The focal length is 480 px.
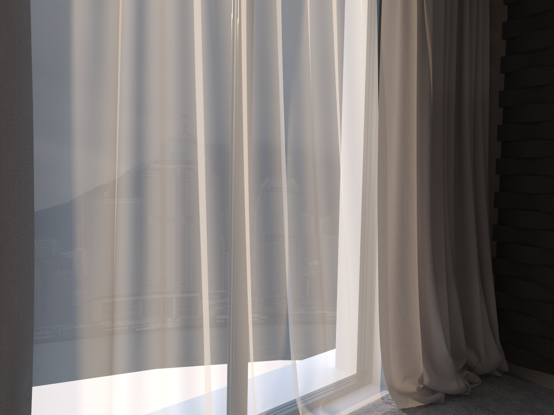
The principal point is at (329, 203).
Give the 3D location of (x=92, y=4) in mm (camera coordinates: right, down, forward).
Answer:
(-668, -561, 1345)

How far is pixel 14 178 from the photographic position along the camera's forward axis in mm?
1173

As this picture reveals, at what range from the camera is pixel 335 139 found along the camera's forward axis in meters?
2.05

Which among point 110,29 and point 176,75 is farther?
point 176,75

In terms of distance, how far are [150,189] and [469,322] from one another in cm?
194

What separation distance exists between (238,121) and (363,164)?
733mm

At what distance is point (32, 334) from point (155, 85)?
772mm

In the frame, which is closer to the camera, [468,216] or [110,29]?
[110,29]

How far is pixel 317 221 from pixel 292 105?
0.49 m

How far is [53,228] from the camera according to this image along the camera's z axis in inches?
51.8

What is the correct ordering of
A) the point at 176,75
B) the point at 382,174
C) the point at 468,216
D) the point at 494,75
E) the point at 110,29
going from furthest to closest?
the point at 494,75 → the point at 468,216 → the point at 382,174 → the point at 176,75 → the point at 110,29

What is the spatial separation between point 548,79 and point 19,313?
260cm

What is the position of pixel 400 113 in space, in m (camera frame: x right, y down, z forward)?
(0.35, -0.44, 2.36)

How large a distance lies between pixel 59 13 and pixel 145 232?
655 mm

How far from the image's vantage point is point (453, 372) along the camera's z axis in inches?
97.0

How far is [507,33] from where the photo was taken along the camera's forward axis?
2770 millimetres

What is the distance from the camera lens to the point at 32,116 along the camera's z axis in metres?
1.21

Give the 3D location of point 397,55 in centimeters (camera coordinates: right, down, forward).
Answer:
(34, -73, 234)

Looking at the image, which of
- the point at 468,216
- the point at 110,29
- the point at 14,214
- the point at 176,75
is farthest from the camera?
the point at 468,216

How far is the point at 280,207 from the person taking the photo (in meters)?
1.82

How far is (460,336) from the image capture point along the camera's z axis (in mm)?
2593

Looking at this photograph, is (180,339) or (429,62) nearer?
(180,339)

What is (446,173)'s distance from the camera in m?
2.57
